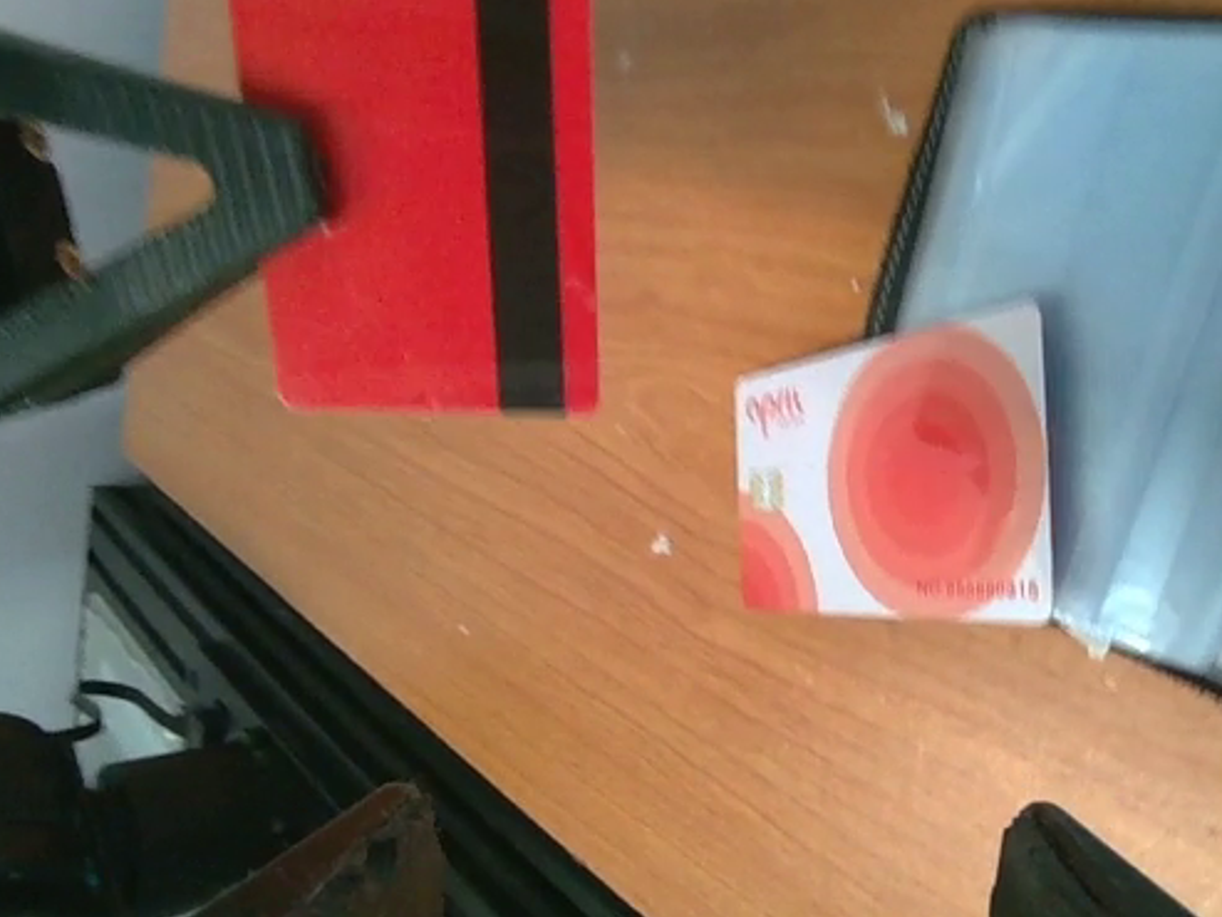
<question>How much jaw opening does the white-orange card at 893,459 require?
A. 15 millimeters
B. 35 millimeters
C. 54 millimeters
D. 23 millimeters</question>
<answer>C. 54 millimeters</answer>
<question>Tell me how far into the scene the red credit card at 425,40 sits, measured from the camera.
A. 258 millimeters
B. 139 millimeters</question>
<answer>B. 139 millimeters</answer>
